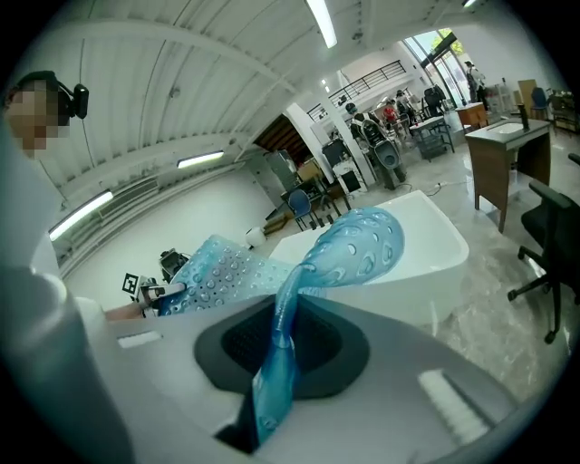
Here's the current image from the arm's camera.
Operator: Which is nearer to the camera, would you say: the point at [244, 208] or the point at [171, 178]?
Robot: The point at [171, 178] is nearer.
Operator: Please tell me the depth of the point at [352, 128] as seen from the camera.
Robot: I'd say 1.83 m.
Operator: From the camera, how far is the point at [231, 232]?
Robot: Somewhere near 4.01 m.
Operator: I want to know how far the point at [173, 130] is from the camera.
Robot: 1.52 m from the camera.
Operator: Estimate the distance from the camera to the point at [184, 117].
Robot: About 1.45 m.
